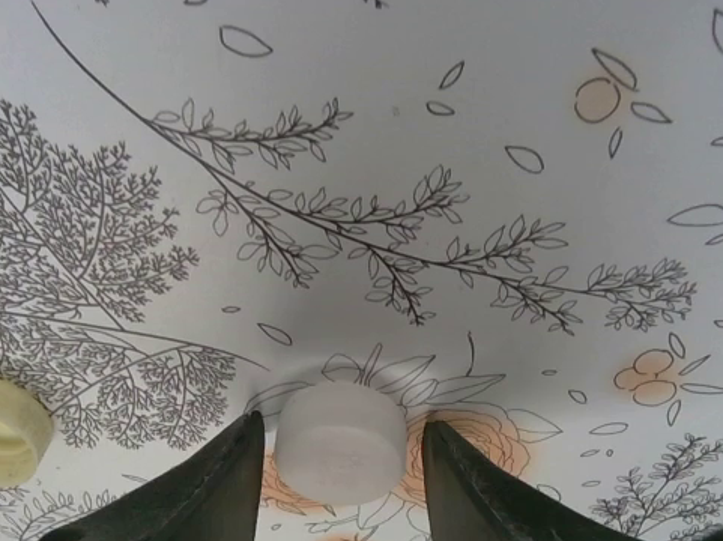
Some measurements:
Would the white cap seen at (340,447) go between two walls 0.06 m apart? Yes.
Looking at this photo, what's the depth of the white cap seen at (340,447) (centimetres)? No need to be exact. 14 cm.
